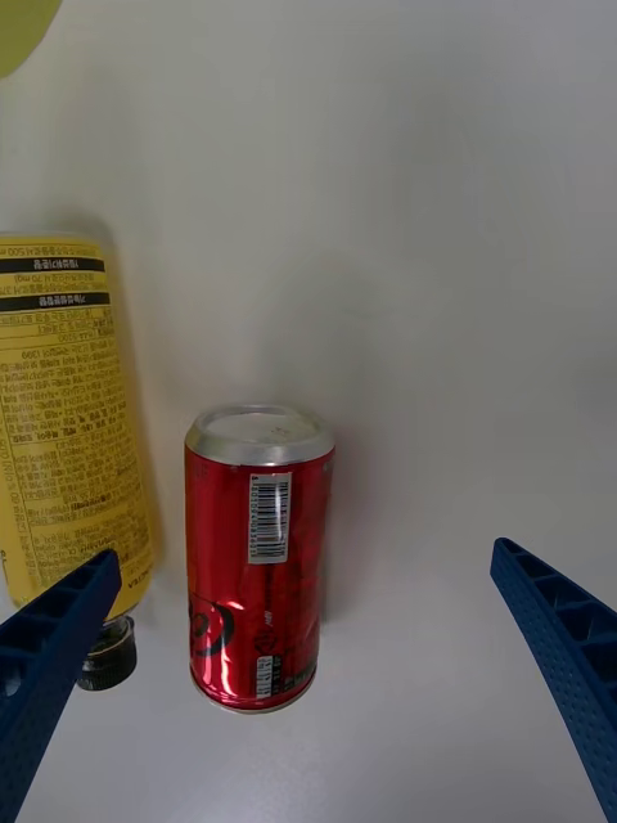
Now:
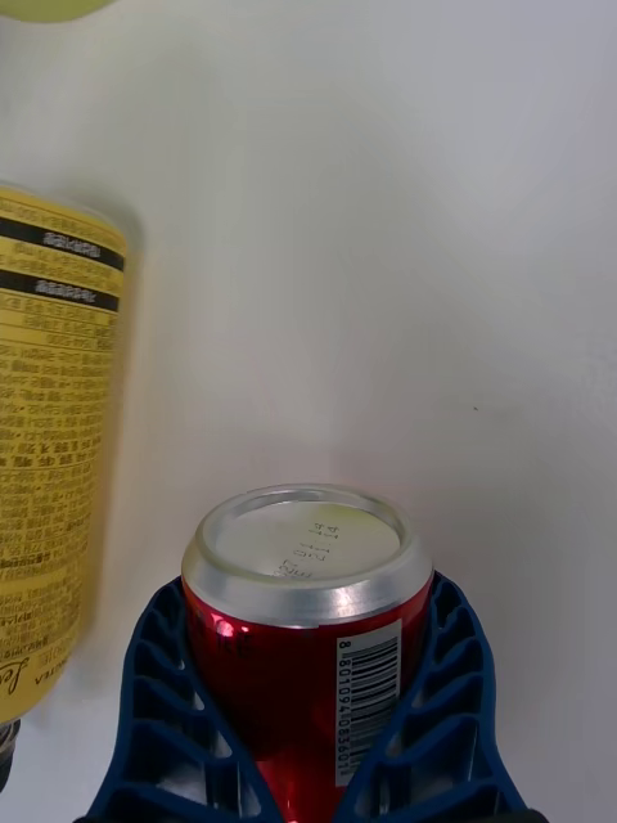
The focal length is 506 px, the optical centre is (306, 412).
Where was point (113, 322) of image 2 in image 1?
[107, 312]
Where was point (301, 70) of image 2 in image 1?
[187, 63]
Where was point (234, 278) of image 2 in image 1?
[186, 252]
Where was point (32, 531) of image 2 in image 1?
[92, 479]
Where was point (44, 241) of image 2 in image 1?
[34, 267]
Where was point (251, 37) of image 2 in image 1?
[143, 46]
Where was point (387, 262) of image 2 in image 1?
[293, 206]
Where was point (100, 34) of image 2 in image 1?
[32, 78]
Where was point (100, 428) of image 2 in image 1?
[123, 396]
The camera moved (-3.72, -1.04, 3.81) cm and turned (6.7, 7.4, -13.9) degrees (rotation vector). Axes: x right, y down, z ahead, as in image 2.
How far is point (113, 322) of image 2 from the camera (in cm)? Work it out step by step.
Same point in image 1: (107, 312)
Lens distortion: small
Without the rotation = (107, 312) rotated by (-6.7, -7.4, 13.9) degrees = (58, 314)
Disparity in x = 58 - 113 = -55 px
Pixels from centre = 58 - 306 = -248 px
Depth = (focal length × move right - pixels from centre × move ahead) / disparity = (506 × (-3.72) - (-248) × 3.81) / (-55) = (-1882.32 - (-944.88)) / (-55) = -937.44 / (-55) = 17.0 cm
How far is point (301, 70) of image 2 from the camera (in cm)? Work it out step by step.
Same point in image 1: (187, 63)
Lens distortion: small
Without the rotation = (187, 63) rotated by (-6.7, -7.4, 13.9) degrees = (206, 111)
Disparity in x = 206 - 301 = -95 px
Pixels from centre = 206 - 306 = -100 px
Depth = (focal length × move right - pixels from centre × move ahead) / disparity = (506 × (-3.72) - (-100) × 3.81) / (-95) = (-1882.32 - (-381)) / (-95) = -1501.32 / (-95) = 15.8 cm
